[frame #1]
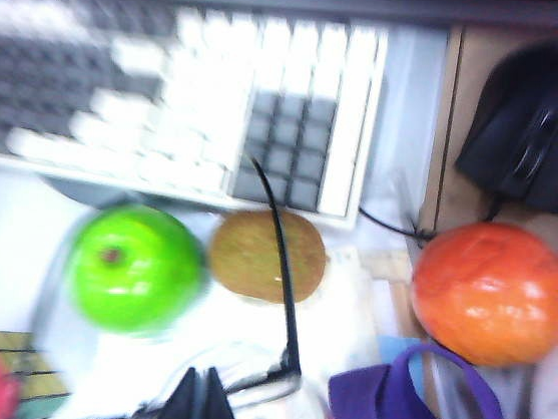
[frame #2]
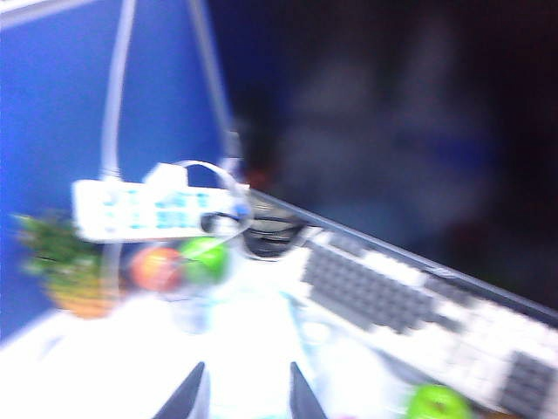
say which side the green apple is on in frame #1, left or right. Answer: Left.
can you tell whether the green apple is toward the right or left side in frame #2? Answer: Right.
